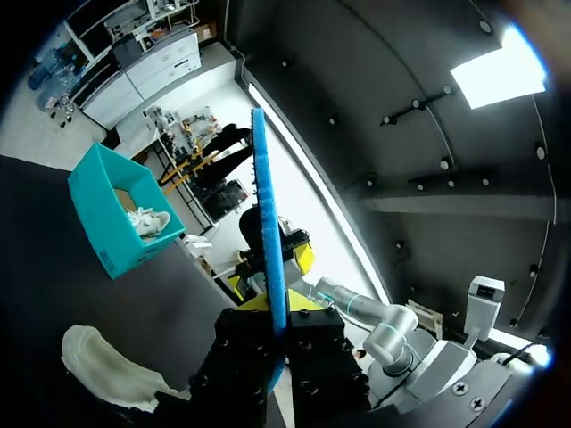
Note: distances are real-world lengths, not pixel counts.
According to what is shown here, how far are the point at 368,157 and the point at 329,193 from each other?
3.020ft

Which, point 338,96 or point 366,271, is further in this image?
point 366,271

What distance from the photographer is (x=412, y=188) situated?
85.13 inches

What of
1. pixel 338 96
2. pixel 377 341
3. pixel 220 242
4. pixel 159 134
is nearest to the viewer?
pixel 377 341

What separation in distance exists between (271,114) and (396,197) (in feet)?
7.865

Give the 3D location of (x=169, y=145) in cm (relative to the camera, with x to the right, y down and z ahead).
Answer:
(-181.8, -115.6, 243.7)

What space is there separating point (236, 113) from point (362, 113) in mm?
2230

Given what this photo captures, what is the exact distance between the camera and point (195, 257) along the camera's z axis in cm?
270.1

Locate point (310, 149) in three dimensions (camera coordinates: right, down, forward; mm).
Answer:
(443, -1154, 2980)

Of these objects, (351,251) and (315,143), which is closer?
(315,143)

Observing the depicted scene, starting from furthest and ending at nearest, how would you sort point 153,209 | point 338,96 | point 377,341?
point 338,96, point 153,209, point 377,341

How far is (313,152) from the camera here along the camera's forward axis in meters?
3.049

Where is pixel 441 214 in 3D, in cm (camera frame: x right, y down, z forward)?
(230.8, -5.9, 204.5)

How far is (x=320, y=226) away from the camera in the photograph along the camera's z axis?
3.575 meters

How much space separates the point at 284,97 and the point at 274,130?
2.203 ft

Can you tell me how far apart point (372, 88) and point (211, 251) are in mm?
3452

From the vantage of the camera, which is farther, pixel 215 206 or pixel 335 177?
pixel 335 177

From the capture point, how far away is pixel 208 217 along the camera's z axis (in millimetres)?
2487

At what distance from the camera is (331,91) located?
243.4 cm

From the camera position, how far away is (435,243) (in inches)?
94.88

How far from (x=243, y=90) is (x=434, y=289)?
5.797 metres

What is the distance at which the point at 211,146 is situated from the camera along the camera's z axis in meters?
2.100

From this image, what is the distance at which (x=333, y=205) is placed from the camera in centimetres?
318.4
